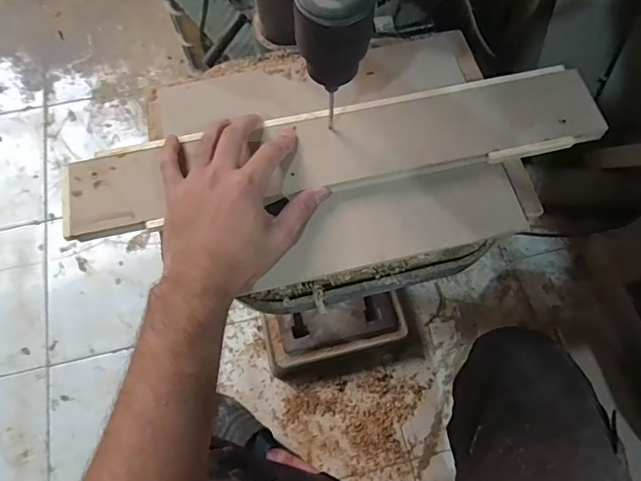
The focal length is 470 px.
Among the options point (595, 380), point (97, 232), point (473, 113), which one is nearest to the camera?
point (97, 232)

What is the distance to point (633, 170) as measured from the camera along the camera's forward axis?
823 millimetres

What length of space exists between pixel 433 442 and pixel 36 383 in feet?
2.37

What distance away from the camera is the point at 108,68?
3.710ft

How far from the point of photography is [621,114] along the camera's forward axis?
3.221 ft

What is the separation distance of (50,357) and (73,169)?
63.8cm

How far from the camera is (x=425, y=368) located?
85.5 cm

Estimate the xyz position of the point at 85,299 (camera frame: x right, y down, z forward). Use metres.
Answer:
(-0.455, 0.113, 0.902)

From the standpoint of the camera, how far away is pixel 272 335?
0.82 m

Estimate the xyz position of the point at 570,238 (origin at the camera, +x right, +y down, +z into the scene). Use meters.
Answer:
(0.492, -0.004, 0.915)

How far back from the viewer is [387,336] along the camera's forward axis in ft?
2.75

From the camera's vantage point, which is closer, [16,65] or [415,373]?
[415,373]

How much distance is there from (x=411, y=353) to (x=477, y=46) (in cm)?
60.7

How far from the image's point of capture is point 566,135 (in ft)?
1.30

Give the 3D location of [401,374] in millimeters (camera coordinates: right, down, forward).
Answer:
(148, 245, 852)

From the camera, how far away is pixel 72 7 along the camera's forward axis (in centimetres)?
121.5

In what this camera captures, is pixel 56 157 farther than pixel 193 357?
Yes

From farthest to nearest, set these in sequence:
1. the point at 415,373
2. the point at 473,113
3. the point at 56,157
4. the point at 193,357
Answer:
the point at 56,157, the point at 415,373, the point at 473,113, the point at 193,357

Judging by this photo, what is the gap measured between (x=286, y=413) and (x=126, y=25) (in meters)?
1.02

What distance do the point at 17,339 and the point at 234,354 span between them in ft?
1.38

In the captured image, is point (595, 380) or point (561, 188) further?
point (561, 188)

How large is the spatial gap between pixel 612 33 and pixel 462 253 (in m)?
0.76

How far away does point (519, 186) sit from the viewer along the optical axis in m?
0.41
